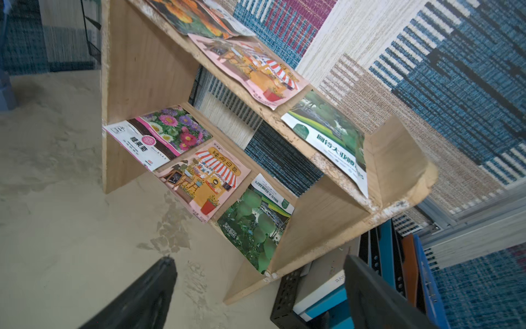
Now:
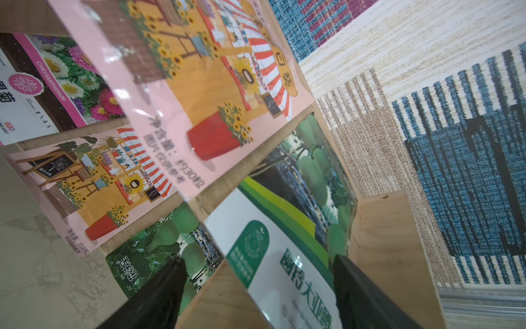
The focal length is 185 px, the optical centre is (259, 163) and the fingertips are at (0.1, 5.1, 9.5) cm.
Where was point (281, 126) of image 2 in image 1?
[296, 93]
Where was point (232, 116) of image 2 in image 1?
[274, 90]
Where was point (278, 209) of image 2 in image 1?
[309, 122]
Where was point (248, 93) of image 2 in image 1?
[276, 82]
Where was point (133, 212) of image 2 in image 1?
[220, 198]
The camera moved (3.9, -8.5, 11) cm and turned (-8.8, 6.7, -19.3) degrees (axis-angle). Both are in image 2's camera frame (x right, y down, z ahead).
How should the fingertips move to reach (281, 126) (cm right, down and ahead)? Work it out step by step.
Match in image 1: (296, 93)
Lens distortion: small, but non-square pixels can throw off triangulation
Depth by eye ≈ 13.7 cm
Right of the camera ≈ 1.6 cm
Down from the camera ≈ -2.5 cm
From the fingertips = (right, down, depth) − fingertips = (1.6, -2.5, 13.7) − (0.1, 5.1, 9.5) = (1.5, -7.6, 4.2) cm
Between the fingers? no
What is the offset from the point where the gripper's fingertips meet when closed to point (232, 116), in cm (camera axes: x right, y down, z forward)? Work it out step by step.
Match in image 1: (274, 90)
Lens distortion: small, but non-square pixels can throw off triangulation
Depth by eye ≈ 10.0 cm
Right of the camera = (x − centre x) × depth / focal length = (232 − 259) × 10.0 / 185 = -1.5 cm
Down from the camera = (y − centre y) × depth / focal length = (116 − 163) × 10.0 / 185 = -2.5 cm
From the fingertips = (right, down, depth) − fingertips = (-1.5, -2.5, 10.0) − (0.1, 5.1, 9.5) = (-1.6, -7.6, 0.5) cm
Between the fingers? no
